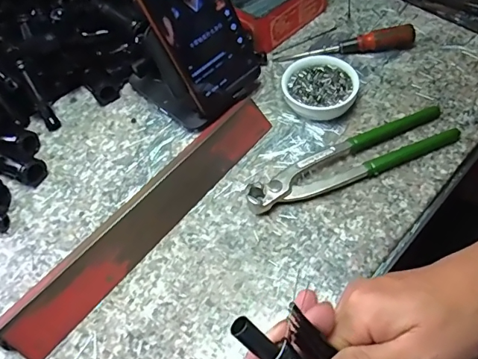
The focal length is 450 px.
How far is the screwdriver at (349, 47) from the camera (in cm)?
48.5
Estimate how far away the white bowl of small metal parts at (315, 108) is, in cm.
43.9
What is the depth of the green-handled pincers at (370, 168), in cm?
39.6
